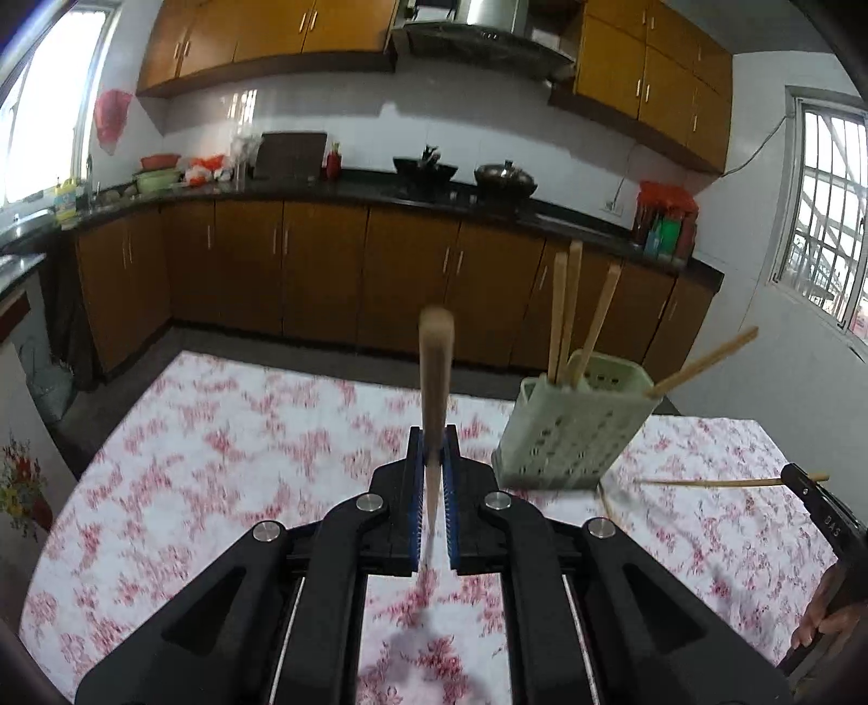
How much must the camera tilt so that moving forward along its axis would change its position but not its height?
30°

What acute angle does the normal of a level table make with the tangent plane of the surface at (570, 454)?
3°

